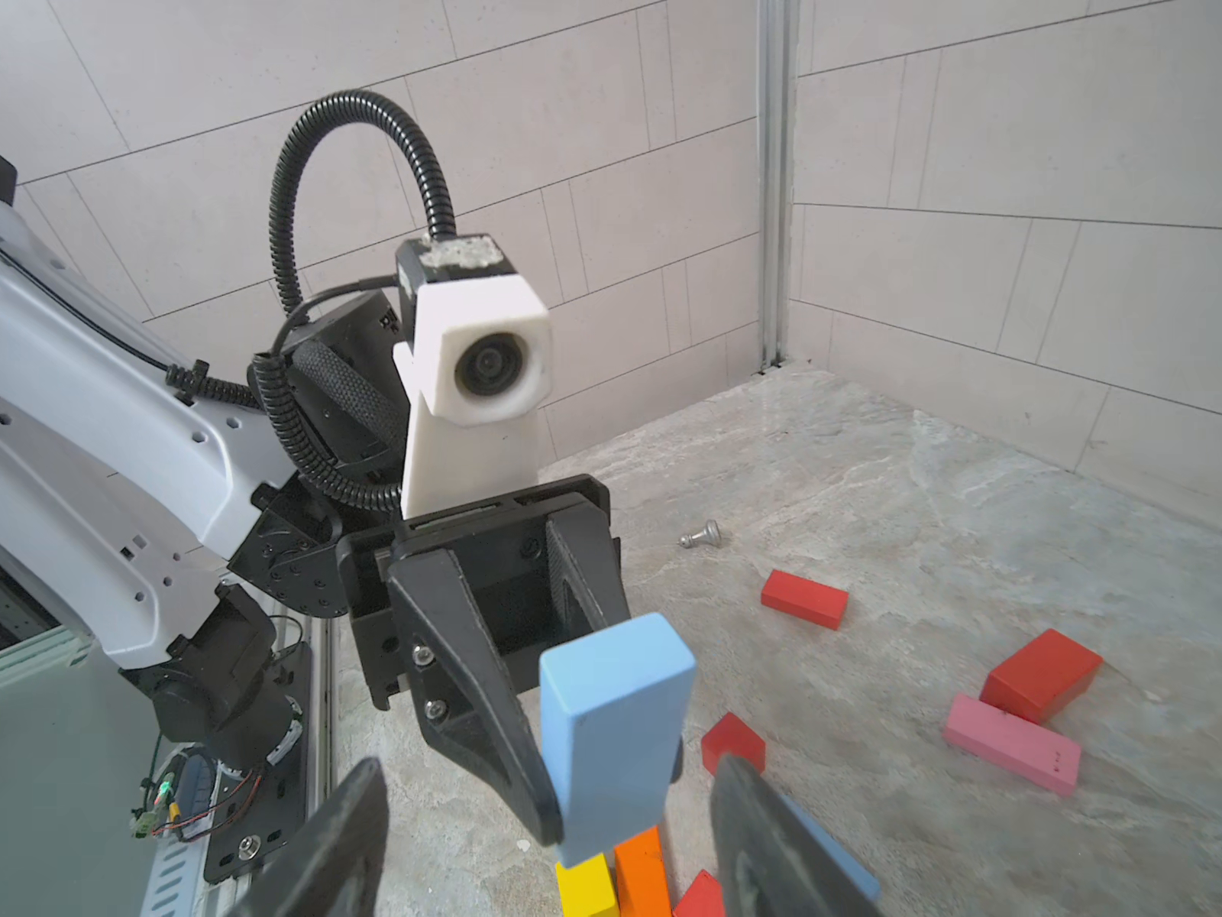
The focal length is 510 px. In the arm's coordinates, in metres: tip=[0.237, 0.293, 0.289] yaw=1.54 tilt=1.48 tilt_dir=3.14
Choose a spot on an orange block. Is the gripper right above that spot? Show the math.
Orange block: at (649, 883)
Spot straight below the gripper: below the image
Offset right in the image ≈ 0.001 m
Offset up in the image ≈ 0.088 m
Image right, in the arm's axes = (cos(yaw), sin(yaw)) = (cos(1.54), sin(1.54)) = (0.031, 1.000)
Image up, in the arm's axes = (-sin(yaw), cos(yaw)) = (-1.000, 0.031)
Move = offset right × image right + offset up × image up = 0.001 × (0.031, 1.000) + 0.088 × (-1.000, 0.031) = (-0.088, 0.004) m
New position = tip + move = (0.237, 0.293) + (-0.088, 0.004) = (0.149, 0.297) m
Distance to move = √((-0.088)² + 0.004²) = 0.088 m
Lined up (within 0.02 m)? 0.088 ≥ 0.02, so no
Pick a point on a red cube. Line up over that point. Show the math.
Red cube: at (731, 737)
Spot straight below the gripper: below the image
Offset right in the image ≈ 0.068 m
Offset up in the image ≈ 0.156 m
Image right, in the arm's axes = (cos(yaw), sin(yaw)) = (cos(1.54), sin(1.54)) = (0.031, 1.000)
Image up, in the arm's axes = (-sin(yaw), cos(yaw)) = (-1.000, 0.031)
Move = offset right × image right + offset up × image up = 0.068 × (0.031, 1.000) + 0.156 × (-1.000, 0.031) = (-0.154, 0.073) m
New position = tip + move = (0.237, 0.293) + (-0.154, 0.073) = (0.083, 0.366) m
Distance to move = √((-0.154)² + 0.073²) = 0.170 m
Lined up before moving (within 0.02 m)? 0.170 ≥ 0.02, so no
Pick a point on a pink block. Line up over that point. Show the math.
Pink block: at (1006, 740)
Spot straight below the gripper: below the image
Offset right in the image ≈ 0.231 m
Offset up in the image ≈ 0.141 m
Image right, in the arm's axes = (cos(yaw), sin(yaw)) = (cos(1.54), sin(1.54)) = (0.031, 1.000)
Image up, in the arm's axes = (-sin(yaw), cos(yaw)) = (-1.000, 0.031)
Move = offset right × image right + offset up × image up = 0.231 × (0.031, 1.000) + 0.141 × (-1.000, 0.031) = (-0.134, 0.235) m
New position = tip + move = (0.237, 0.293) + (-0.134, 0.235) = (0.103, 0.528) m
Distance to move = √((-0.134)² + 0.235²) = 0.271 m
Lined up before moving (within 0.02 m)? 0.271 ≥ 0.02, so no
